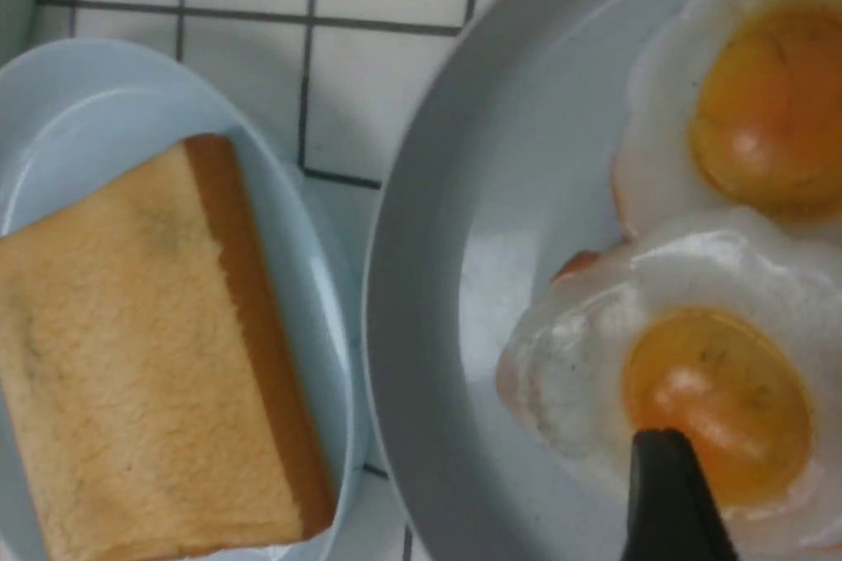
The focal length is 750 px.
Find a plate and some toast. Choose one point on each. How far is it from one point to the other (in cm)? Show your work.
Plate: pixel (90, 103), depth ≈ 23.8 cm
Toast: pixel (168, 443), depth ≈ 22.3 cm
Difference across the image ≈ 10.9 cm
Depth difference = 23.8 - 22.3 = 1.5 cm
Total distance = √(difference across the image² + depth difference²) = √(10.9² + 1.5²) = 11.0 cm
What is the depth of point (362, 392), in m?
0.197
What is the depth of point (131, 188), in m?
0.214
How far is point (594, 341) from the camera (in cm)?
16.4
